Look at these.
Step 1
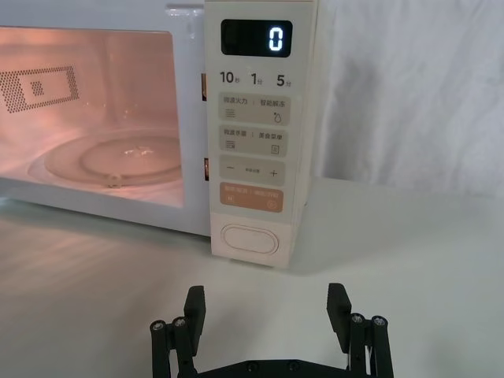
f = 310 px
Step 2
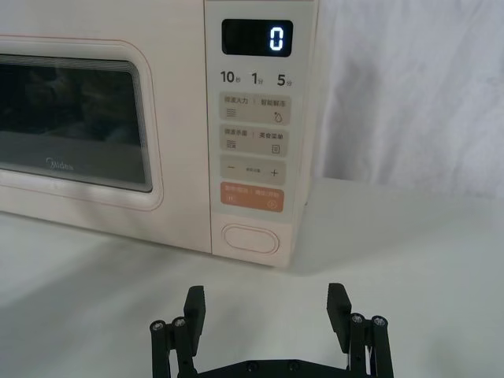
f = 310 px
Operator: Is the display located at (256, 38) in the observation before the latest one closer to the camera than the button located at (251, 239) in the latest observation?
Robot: yes
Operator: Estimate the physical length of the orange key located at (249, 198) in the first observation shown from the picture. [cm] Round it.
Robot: 6
